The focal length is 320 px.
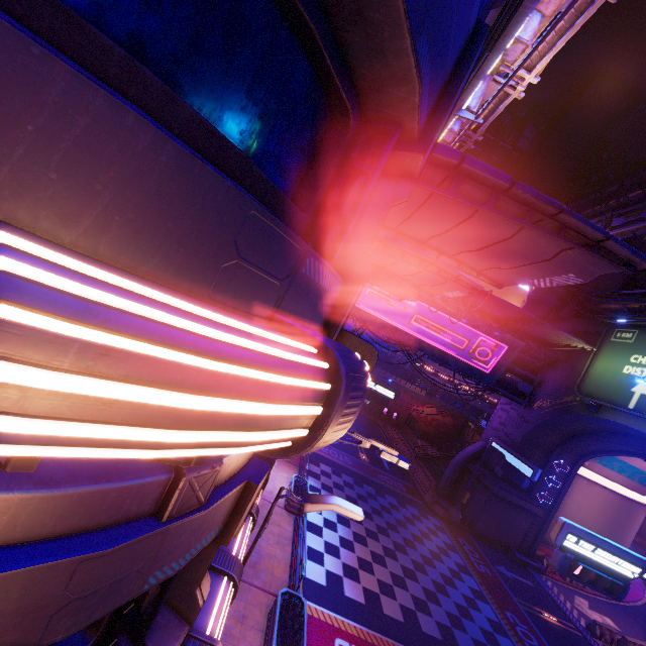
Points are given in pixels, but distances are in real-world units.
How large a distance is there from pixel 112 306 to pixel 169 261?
674 millimetres

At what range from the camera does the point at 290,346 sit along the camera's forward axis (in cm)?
186

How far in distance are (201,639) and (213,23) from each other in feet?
22.3

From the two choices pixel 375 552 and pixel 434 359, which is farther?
pixel 434 359

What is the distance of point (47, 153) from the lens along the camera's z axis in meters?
1.28

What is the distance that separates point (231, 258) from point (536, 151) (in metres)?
86.5

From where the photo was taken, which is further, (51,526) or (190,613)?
(190,613)

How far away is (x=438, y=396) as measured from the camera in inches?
1929

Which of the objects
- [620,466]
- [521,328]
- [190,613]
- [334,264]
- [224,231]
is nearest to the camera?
[224,231]

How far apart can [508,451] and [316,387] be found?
2697 cm

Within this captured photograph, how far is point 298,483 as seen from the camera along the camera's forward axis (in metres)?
17.7

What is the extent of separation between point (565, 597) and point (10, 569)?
33.3 meters

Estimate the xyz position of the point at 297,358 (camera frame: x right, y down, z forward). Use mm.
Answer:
(-140, 195, 1758)

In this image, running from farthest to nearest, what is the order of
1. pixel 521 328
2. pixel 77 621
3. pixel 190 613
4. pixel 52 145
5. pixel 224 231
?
pixel 521 328 → pixel 190 613 → pixel 77 621 → pixel 224 231 → pixel 52 145

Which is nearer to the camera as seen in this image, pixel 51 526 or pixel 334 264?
pixel 51 526

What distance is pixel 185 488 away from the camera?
2492mm

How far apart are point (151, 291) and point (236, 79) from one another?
1.87 m

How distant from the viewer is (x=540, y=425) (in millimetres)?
24812

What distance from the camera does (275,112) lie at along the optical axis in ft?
8.39

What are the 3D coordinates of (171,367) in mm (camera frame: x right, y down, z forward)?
(-562, 166, 1195)

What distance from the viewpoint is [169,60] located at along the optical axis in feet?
6.48

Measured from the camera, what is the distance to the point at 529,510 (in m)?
25.1

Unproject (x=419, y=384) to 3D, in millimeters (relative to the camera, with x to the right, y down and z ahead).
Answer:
(15248, 9660, 51094)
